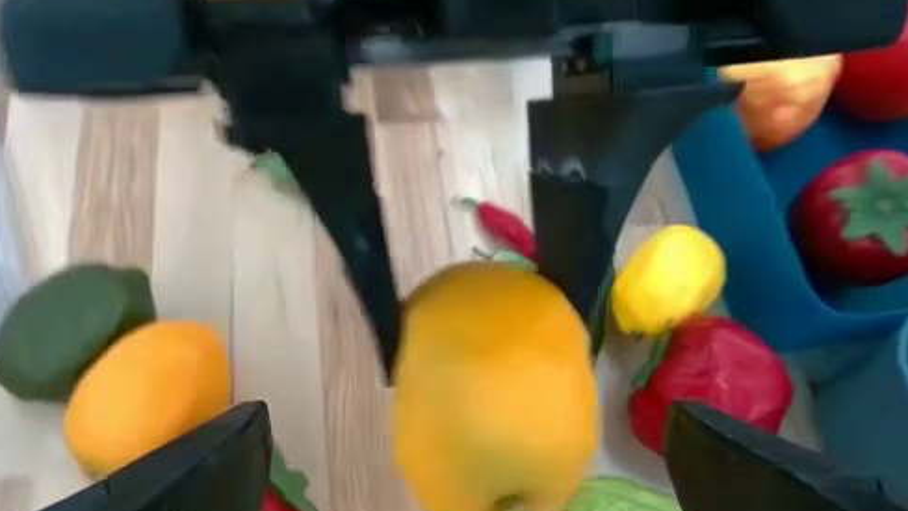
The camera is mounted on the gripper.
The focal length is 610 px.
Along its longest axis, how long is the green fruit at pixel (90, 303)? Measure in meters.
Approx. 0.075 m
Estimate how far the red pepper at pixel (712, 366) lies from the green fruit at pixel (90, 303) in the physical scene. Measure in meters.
Approx. 0.274 m
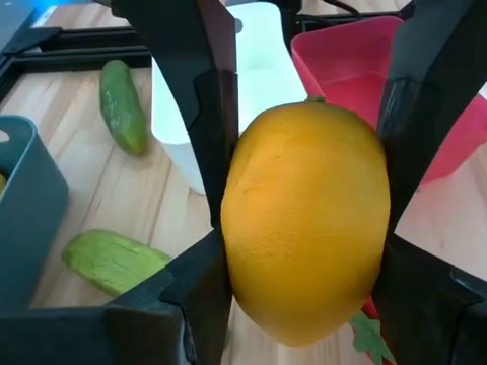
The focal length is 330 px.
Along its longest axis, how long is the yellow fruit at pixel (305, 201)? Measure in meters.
Approx. 0.072 m
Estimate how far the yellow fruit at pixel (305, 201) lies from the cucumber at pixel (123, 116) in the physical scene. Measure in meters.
Approx. 0.313 m
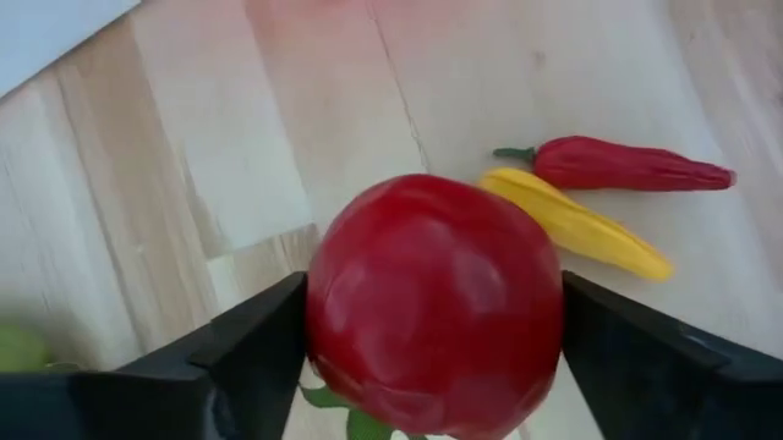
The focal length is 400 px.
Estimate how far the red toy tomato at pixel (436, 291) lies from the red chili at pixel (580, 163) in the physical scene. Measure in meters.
Approx. 0.078 m
